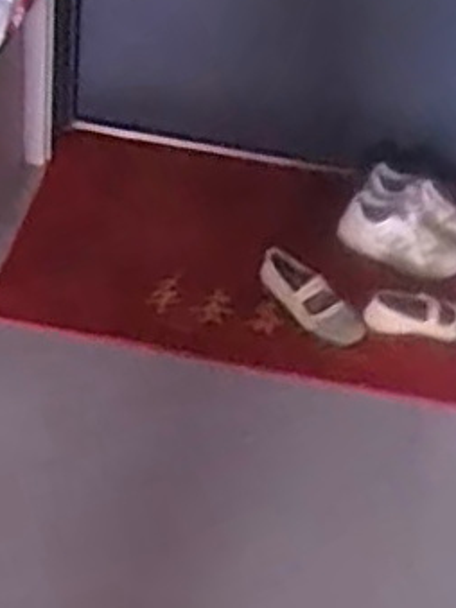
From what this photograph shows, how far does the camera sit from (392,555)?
1.862 meters

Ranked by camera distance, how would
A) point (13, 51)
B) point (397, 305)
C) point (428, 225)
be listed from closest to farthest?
point (13, 51) → point (397, 305) → point (428, 225)

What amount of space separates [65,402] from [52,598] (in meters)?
0.329

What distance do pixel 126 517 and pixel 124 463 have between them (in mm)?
93

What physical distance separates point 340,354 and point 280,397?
0.504 feet

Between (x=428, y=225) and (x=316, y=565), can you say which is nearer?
(x=316, y=565)

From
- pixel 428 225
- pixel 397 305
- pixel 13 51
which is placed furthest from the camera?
pixel 428 225

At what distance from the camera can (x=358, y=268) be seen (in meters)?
2.207

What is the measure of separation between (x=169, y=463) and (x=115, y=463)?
94 mm

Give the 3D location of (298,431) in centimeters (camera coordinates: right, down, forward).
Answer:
(12.2, 22.1, 192.9)

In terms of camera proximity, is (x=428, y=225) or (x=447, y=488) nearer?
(x=447, y=488)

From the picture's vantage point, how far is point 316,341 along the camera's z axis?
204.0 cm

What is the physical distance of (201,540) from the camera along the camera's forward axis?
1877 millimetres

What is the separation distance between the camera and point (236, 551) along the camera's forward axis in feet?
6.151

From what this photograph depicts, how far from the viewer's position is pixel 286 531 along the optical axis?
188.2 cm

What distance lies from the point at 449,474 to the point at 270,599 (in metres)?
0.369

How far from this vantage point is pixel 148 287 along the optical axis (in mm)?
2070

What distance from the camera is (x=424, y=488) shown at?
1.892 meters

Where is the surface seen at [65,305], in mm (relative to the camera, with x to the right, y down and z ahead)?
(-299, 3, 2005)

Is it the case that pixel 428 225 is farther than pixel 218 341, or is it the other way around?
pixel 428 225

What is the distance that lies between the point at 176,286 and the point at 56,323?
0.246 metres

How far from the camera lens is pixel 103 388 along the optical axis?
1953mm

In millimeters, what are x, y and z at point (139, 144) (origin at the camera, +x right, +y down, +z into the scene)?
(-197, -354, 2403)
